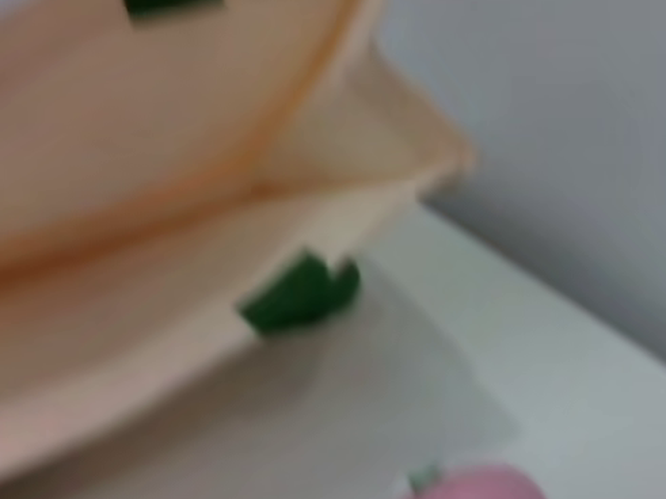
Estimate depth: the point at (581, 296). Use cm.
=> 49.8
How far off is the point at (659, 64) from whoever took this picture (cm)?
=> 39.8
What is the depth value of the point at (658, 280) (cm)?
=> 44.5
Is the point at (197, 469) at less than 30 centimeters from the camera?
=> No
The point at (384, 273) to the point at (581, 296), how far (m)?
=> 0.124
